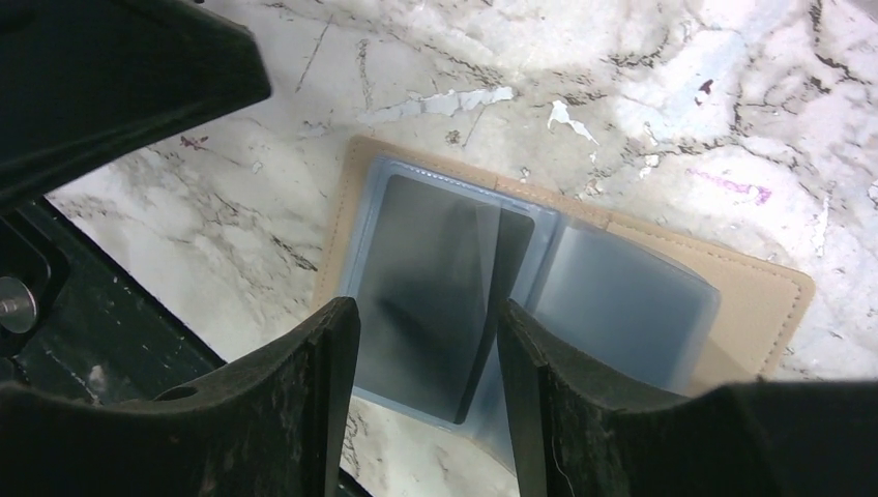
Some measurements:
Am I, at my fingertips, closer than 20 centimeters to the tan card holder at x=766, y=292? Format: JSON

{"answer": true}

